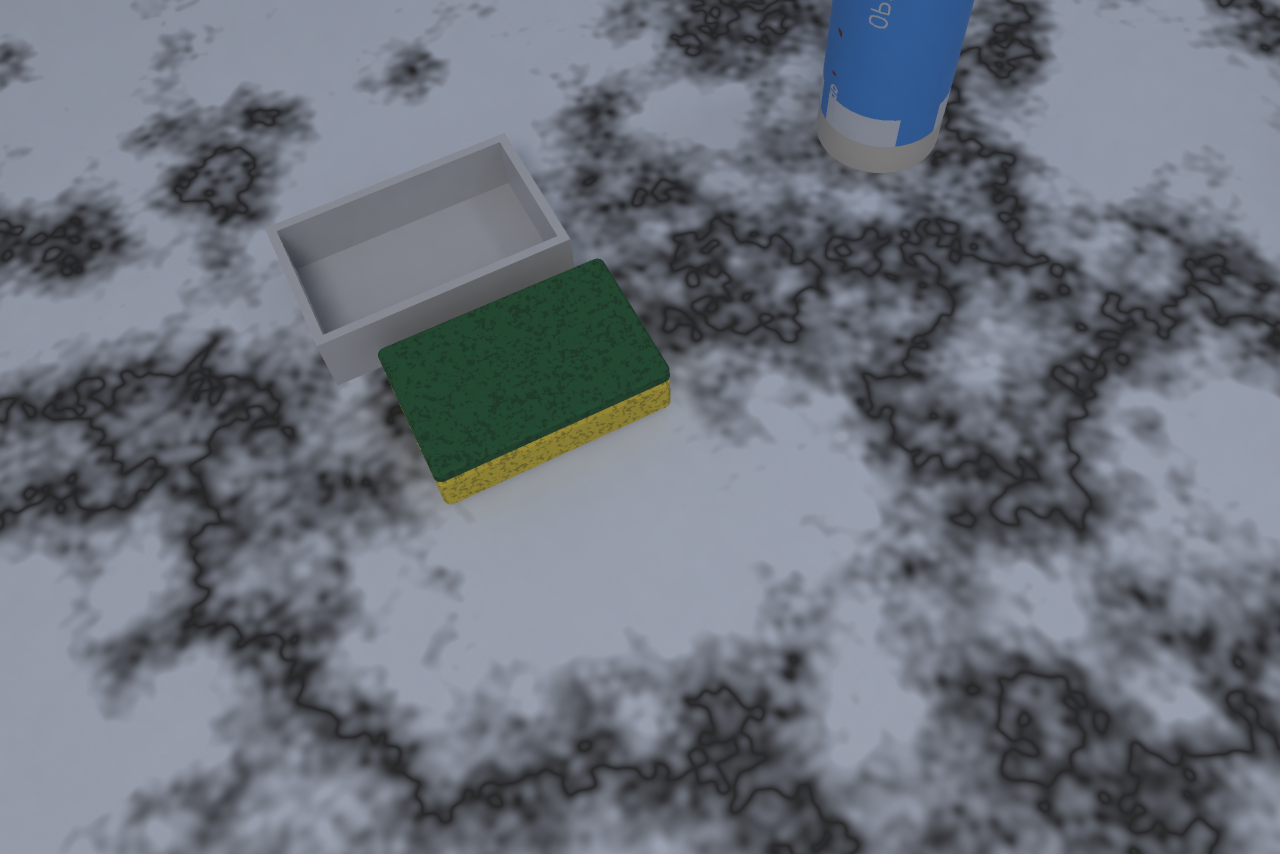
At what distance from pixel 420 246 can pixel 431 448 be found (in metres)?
0.107

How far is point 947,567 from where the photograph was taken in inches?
14.49

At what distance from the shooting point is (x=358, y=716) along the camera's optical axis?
1.153 ft

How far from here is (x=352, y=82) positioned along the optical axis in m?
0.493

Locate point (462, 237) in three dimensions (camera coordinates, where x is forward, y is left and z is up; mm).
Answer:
(443, 71, 76)

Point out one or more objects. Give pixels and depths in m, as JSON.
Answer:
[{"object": "sponge", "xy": [526, 379], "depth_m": 0.383}]

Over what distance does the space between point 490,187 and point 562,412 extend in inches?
4.95

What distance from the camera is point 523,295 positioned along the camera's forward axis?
401 mm

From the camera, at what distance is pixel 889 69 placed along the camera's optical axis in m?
0.407

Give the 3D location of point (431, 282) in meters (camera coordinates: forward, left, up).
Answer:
(0.432, 0.081, 0.056)

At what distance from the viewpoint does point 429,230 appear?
1.460ft

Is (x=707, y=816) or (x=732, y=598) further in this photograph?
(x=732, y=598)

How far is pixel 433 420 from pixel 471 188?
4.67 inches

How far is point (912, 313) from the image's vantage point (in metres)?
0.419

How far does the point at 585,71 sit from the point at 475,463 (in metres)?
0.210

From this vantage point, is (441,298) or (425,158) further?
(425,158)

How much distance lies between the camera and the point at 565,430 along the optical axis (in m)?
0.381

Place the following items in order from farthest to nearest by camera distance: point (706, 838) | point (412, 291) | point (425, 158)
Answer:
point (425, 158)
point (412, 291)
point (706, 838)
